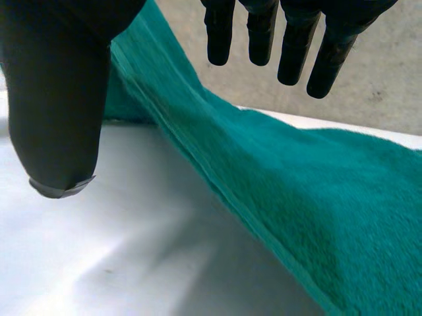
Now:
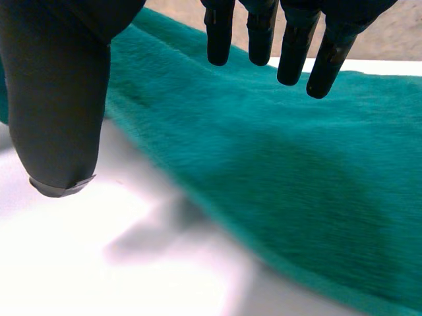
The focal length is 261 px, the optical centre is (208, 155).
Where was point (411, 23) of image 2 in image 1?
[369, 95]
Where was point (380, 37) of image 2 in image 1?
[343, 103]
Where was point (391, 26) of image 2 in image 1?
[353, 95]
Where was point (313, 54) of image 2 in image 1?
[283, 111]
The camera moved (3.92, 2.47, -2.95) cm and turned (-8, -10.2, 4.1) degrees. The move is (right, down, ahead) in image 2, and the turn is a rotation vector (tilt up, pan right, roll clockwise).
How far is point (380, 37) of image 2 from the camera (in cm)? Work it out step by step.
Same point in image 1: (343, 103)
Lens distortion: small
Corrected for the turn = (343, 103) rotated by (8, 10.2, -4.1) degrees = (410, 41)
Shift in x = 410 - 380 = 30 px
Pixels from centre = 410 - 208 = 202 px
Depth = (focal length * move right - pixels from centre * move ahead) / shift = (261 * 3.92 - 202 * (-2.95)) / 30 = (1023.12 - (-595.9)) / 30 = 1619.02 / 30 = 54.0 cm
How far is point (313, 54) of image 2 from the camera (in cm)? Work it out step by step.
Same point in image 1: (283, 111)
Lens distortion: small
Corrected for the turn = (283, 111) rotated by (8, 10.2, -4.1) degrees = (335, 60)
Shift in x = 335 - 313 = 22 px
Pixels from centre = 335 - 208 = 127 px
Depth = (focal length * move right - pixels from centre * move ahead) / shift = (261 * 3.92 - 127 * (-2.95)) / 22 = (1023.12 - (-374.65)) / 22 = 1397.77 / 22 = 63.5 cm
